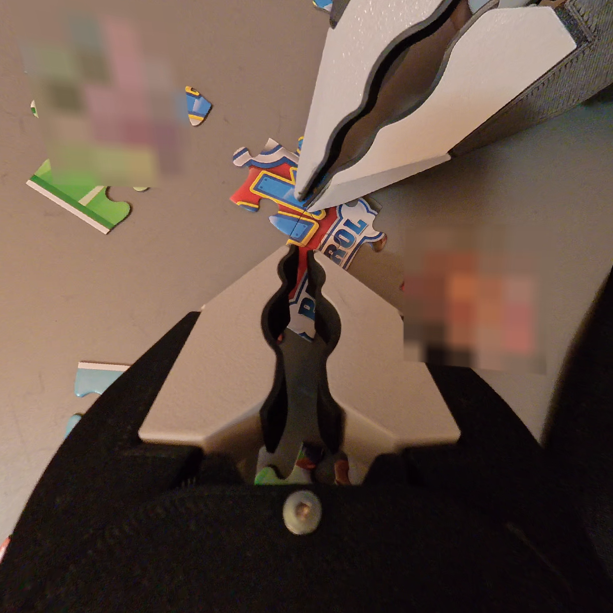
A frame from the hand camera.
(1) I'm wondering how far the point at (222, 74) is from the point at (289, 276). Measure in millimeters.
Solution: Somewhere around 113 mm.
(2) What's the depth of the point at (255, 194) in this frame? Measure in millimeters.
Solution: That's 152 mm.
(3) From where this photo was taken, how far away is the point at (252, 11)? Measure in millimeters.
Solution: That's 161 mm.
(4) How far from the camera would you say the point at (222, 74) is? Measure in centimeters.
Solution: 15.4 cm.
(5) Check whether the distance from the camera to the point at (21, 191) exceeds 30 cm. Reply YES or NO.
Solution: NO
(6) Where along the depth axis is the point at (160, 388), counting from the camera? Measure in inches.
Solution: 3.0 in from the camera.
